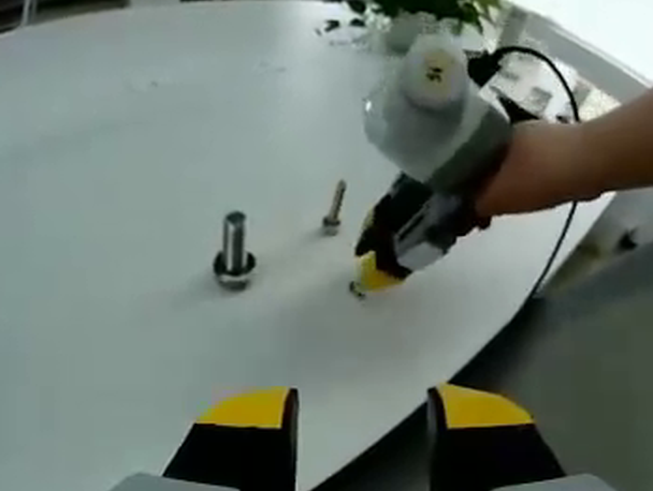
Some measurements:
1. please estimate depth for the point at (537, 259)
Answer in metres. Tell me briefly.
In this image, the depth of the point at (537, 259) is roughly 0.444 metres.
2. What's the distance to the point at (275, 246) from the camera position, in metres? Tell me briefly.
The range from the camera to the point at (275, 246) is 0.379 metres.
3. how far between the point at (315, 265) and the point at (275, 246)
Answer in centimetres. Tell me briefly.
Between the point at (315, 265) and the point at (275, 246), the distance is 4.2 centimetres.
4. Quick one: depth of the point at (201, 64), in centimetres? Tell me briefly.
The point at (201, 64) is at a depth of 65.8 centimetres.
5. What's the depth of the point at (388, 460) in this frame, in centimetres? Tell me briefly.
From the lens, the point at (388, 460) is about 25.4 centimetres away.
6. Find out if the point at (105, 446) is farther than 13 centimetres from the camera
yep
